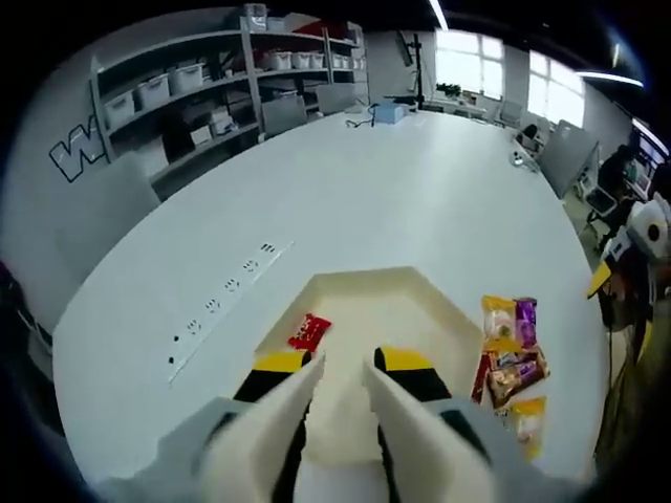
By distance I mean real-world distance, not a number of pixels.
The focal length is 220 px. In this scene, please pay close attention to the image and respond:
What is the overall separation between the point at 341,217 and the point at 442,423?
0.35 m

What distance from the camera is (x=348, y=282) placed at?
0.809 ft

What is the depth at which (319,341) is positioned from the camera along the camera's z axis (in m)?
0.21

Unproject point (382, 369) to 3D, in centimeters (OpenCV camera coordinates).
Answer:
(1.8, 5.0, 8.4)

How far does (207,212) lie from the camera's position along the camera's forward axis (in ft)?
1.50

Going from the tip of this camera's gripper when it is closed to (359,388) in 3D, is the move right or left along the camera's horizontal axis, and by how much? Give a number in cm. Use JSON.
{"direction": "right", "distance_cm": 2.0}

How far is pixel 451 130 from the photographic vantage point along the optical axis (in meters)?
0.84

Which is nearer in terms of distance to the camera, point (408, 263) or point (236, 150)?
point (408, 263)

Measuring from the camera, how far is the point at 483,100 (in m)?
2.09

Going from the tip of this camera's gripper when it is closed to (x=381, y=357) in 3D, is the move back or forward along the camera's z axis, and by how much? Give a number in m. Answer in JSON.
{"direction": "back", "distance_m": 0.031}

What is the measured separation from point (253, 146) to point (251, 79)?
785mm

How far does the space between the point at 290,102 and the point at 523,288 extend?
2449 mm

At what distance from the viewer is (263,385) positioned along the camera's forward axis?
0.07 meters

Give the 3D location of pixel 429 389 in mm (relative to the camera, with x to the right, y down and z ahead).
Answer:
(32, 50, 64)

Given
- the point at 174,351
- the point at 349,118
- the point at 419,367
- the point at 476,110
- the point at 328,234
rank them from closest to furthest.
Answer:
the point at 419,367 < the point at 174,351 < the point at 328,234 < the point at 349,118 < the point at 476,110

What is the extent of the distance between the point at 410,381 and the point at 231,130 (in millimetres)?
2325

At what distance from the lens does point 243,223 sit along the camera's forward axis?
1.299ft

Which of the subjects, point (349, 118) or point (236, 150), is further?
point (236, 150)

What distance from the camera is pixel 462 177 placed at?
0.46 metres

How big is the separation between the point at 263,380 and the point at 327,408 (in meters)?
0.13

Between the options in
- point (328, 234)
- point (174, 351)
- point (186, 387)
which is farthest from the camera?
point (328, 234)

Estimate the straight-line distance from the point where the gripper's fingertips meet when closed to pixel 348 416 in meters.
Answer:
0.10

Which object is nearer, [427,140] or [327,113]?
[427,140]

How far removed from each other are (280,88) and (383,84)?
219.0cm

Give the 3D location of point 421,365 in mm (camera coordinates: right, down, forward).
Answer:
(35, 49, 82)

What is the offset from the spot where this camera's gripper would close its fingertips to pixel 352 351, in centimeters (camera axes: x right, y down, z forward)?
(1.6, 4.8, 7.9)

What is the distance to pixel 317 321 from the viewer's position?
0.721 feet
